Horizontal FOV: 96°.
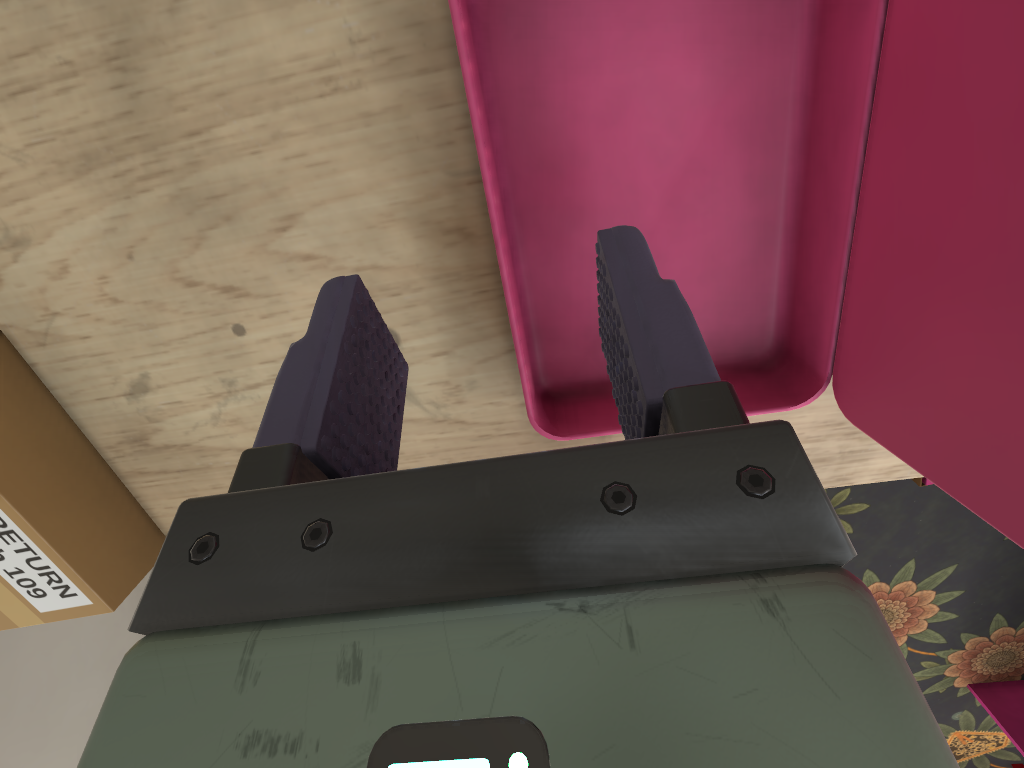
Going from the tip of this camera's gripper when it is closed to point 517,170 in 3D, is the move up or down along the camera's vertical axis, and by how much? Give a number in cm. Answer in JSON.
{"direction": "up", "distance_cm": 6.8}

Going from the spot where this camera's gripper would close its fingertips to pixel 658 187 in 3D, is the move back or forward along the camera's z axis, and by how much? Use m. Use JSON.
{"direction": "forward", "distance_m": 0.067}

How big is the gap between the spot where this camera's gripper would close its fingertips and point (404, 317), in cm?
11.1

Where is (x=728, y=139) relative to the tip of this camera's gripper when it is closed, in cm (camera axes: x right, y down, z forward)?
(9.4, -7.8, 5.9)

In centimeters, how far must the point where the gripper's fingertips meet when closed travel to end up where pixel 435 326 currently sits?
10.7

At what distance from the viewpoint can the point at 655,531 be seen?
0.059m

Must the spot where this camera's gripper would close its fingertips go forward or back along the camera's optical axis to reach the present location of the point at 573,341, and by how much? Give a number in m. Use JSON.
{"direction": "forward", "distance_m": 0.100}

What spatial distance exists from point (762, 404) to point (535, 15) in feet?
0.595

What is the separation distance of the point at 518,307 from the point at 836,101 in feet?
0.450

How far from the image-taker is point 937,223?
0.135 meters

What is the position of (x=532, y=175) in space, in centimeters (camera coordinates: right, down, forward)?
(0.9, -8.8, 19.6)

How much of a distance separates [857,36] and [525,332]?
0.509 ft

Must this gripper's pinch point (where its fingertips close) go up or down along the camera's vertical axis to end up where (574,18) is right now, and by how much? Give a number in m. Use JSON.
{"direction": "up", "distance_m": 0.114}

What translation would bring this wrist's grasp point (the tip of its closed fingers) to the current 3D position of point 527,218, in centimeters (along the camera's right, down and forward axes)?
(1.3, -5.1, 7.4)

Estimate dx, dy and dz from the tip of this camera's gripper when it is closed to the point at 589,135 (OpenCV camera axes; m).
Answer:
(0.038, -0.080, 0.059)

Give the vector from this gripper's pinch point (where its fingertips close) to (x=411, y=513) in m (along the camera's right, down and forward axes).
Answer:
(-0.008, 0.040, -0.063)

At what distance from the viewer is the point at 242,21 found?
177 mm

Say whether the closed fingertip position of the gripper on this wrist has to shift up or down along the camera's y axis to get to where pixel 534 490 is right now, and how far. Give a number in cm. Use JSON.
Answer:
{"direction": "down", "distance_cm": 3.6}

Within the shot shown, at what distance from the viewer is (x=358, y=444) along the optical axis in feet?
0.339

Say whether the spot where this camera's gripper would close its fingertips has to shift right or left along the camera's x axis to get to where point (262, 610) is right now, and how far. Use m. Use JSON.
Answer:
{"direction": "left", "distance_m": 0.027}
